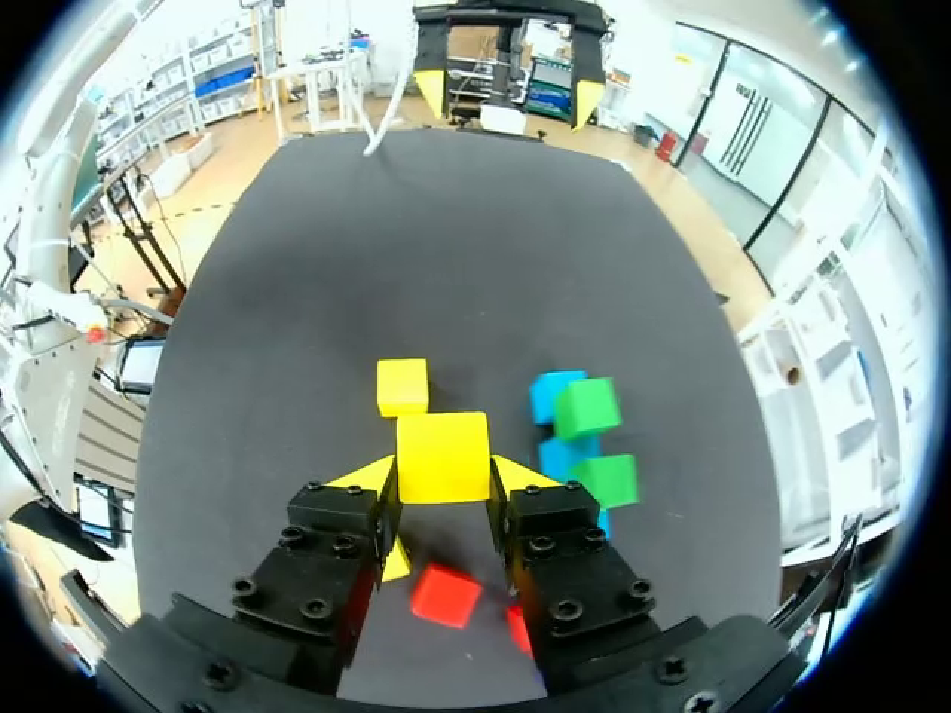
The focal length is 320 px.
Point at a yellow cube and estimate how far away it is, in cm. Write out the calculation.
Location: (440, 446)
Edges: (397, 458), (489, 458)
Apparent size = 489 - 397 = 92 px
True size ≈ 3.3 cm
Depth = focal length × true size / apparent size = 320 × 3.3 / 92 = 11.5 cm
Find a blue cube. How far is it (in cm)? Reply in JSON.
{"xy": [550, 385], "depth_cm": 20.3}
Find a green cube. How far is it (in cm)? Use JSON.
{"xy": [586, 404], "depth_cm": 16.7}
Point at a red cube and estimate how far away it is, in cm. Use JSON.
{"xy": [448, 594], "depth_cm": 13.0}
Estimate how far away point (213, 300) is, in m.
0.239
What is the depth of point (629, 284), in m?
0.312
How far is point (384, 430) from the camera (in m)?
0.204
